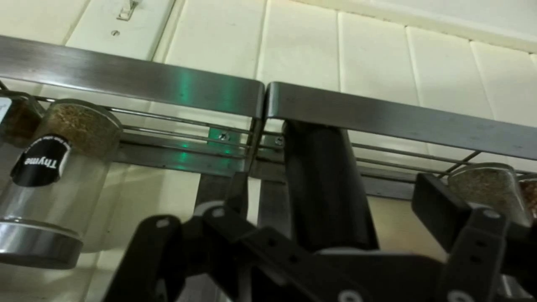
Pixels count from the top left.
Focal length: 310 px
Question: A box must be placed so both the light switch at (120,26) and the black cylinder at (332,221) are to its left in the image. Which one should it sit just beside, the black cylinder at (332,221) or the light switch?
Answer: The black cylinder

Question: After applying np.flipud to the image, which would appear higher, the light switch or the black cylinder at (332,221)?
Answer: The black cylinder

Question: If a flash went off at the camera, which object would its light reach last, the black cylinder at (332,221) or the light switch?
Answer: The light switch

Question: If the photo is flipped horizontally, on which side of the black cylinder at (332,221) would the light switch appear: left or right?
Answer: Right

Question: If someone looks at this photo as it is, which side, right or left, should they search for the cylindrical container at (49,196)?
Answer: Left

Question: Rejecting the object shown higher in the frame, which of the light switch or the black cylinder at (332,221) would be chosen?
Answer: The black cylinder

